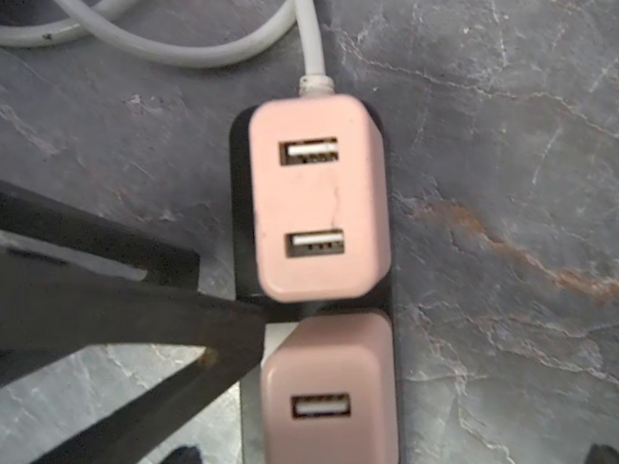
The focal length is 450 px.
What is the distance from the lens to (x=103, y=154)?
19.3 cm

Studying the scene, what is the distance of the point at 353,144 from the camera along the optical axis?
94 mm

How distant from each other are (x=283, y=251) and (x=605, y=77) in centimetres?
13.6

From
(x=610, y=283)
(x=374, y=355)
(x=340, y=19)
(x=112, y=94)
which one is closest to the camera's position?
(x=374, y=355)

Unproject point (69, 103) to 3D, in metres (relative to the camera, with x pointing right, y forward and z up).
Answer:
(-0.091, 0.196, 0.048)

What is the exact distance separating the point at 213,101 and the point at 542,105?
12.4cm

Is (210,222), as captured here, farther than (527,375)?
Yes

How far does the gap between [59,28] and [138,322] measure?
13.6 centimetres

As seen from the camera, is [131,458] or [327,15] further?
[327,15]

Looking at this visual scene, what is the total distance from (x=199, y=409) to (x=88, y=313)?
1.55 inches

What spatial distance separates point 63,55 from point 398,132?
13.5 cm

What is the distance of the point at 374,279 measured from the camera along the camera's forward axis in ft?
0.31

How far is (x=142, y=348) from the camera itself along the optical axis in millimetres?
190

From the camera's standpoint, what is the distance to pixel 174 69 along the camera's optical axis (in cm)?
18.6

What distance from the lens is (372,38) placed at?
0.553 feet

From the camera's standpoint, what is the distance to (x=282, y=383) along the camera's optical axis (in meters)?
0.10

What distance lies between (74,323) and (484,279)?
12.5 cm

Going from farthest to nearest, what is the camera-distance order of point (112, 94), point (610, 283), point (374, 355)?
point (112, 94), point (610, 283), point (374, 355)

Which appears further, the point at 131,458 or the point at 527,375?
the point at 527,375

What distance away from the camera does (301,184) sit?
9.7 centimetres

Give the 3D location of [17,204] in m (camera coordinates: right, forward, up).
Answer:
(-0.075, 0.136, 0.007)

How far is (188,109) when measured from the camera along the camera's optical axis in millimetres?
185

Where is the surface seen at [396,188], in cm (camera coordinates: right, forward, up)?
(3.3, 16.7, 1.6)
